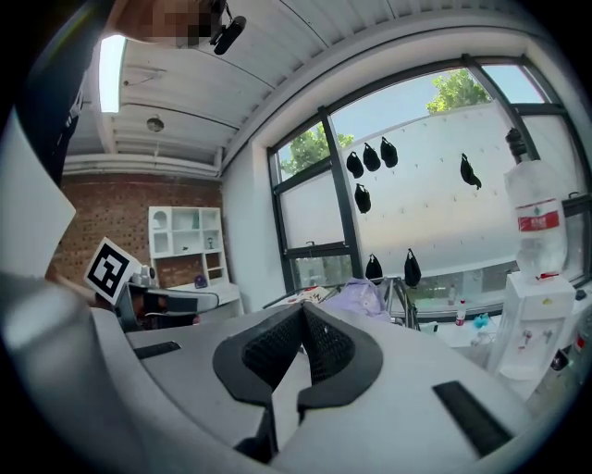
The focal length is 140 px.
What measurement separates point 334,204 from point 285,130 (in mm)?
1168

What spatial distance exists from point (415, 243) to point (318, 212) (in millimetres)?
917

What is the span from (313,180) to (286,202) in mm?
449

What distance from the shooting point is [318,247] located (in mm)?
1381

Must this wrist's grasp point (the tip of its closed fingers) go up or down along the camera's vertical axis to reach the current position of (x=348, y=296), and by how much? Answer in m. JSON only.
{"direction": "down", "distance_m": 0.254}

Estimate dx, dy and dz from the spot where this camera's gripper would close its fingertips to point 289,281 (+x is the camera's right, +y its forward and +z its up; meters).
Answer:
(-0.188, 1.619, -0.535)

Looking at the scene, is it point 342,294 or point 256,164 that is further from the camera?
point 256,164

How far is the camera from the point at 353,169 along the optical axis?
3.734 feet

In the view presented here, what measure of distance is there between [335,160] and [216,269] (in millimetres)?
2176

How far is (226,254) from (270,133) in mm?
1978

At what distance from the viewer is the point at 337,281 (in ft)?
4.47

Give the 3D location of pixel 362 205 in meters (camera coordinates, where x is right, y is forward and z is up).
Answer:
(0.494, 1.133, 0.264)

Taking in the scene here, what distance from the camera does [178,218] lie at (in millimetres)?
1523

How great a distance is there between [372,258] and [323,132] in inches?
53.82

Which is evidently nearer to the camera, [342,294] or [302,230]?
[342,294]

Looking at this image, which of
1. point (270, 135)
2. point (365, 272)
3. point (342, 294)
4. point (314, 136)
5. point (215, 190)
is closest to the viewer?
point (342, 294)

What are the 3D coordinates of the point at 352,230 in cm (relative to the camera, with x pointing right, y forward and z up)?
(40.2, 112.3, 4.0)

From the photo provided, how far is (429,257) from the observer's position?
83.5cm

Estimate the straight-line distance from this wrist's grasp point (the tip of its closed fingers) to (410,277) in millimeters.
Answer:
1165

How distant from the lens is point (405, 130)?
32.67 inches

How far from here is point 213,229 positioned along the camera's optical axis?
187.2cm

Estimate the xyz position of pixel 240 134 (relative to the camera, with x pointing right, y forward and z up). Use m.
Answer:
(-0.867, 1.570, 1.384)

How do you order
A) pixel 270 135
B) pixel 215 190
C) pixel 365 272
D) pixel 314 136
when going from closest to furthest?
pixel 365 272 < pixel 314 136 < pixel 270 135 < pixel 215 190

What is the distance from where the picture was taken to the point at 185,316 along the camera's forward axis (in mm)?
141

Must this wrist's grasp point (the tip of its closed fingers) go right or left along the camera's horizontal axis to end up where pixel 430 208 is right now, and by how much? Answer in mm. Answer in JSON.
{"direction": "right", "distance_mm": 935}

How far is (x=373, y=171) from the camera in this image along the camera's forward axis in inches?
41.51

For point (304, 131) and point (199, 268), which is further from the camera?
point (199, 268)
